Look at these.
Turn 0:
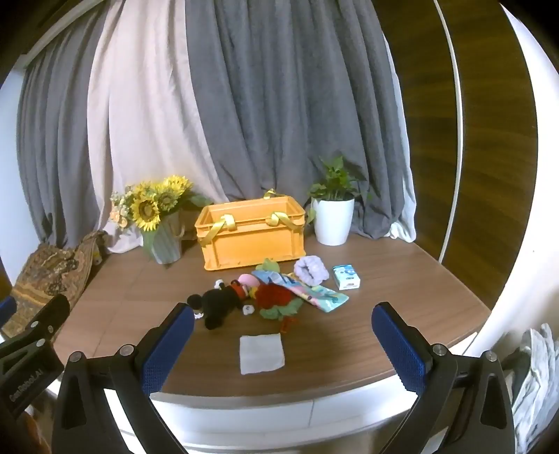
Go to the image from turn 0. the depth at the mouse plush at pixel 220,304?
Approximately 41.2 cm
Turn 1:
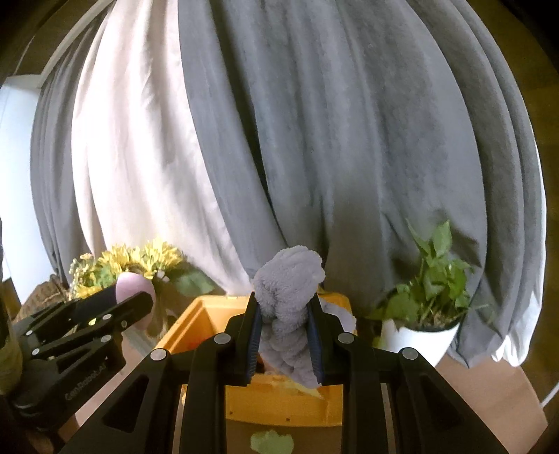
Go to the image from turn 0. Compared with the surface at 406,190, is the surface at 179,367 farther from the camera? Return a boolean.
False
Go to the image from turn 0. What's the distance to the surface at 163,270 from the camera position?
Approximately 58.8 cm
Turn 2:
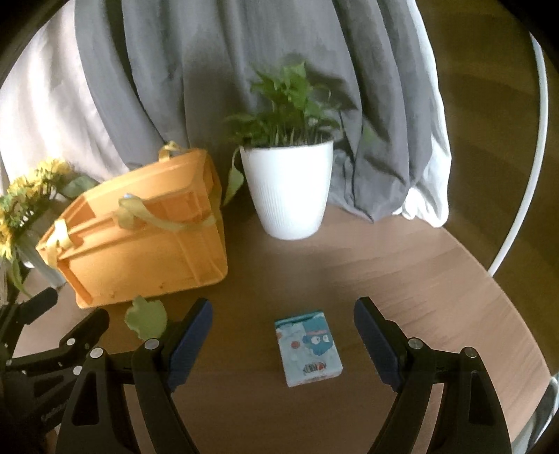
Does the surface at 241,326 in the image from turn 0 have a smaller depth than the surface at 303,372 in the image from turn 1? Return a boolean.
False
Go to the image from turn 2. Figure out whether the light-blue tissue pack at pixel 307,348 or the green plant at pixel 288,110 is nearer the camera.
The light-blue tissue pack
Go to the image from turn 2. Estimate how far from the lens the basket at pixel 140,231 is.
Approximately 19.8 cm
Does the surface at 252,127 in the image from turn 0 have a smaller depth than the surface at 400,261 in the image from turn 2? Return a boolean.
False
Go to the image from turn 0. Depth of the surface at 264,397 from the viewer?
Approximately 26.6 cm
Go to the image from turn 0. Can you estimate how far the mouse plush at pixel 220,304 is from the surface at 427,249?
Approximately 63.5 cm
